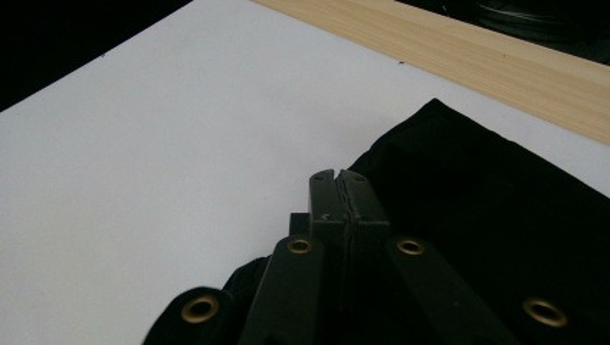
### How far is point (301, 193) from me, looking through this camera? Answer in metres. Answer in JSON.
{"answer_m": 0.161}

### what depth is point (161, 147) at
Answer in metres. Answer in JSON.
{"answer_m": 0.191}

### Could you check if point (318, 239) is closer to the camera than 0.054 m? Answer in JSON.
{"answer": false}

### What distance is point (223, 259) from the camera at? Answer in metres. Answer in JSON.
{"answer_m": 0.145}

